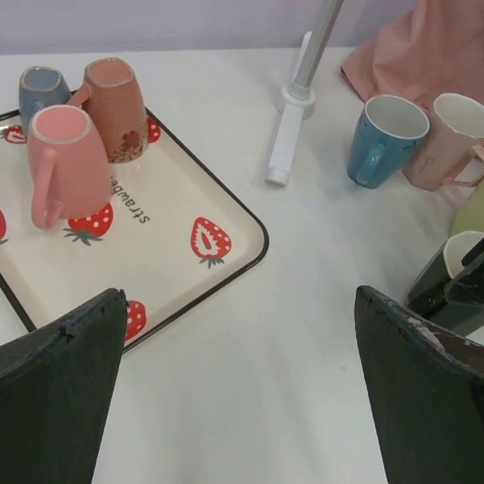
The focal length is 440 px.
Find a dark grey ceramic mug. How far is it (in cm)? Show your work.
Position in the image: (43, 90)
Edge pixels: (19, 107), (61, 73)
Size in pixels = sqrt((61 - 19)^2 + (107 - 73)^2) = 54 px
Real size ≈ 6.0 cm
Distance from the camera = focal length * real size / size in pixels = 440 * 6.0 / 54 = 48.9 cm
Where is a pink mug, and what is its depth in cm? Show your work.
Position in the image: (70, 170)
Edge pixels: (65, 105), (72, 218)
Size in pixels = sqrt((72 - 65)^2 + (218 - 105)^2) = 113 px
Real size ≈ 11.9 cm
Distance from the camera = focal length * real size / size in pixels = 440 * 11.9 / 113 = 46.3 cm
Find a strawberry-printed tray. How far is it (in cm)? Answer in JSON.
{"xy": [173, 239], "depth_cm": 49.2}
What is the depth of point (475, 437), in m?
0.071
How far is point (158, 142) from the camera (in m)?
0.573
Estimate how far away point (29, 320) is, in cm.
40.1
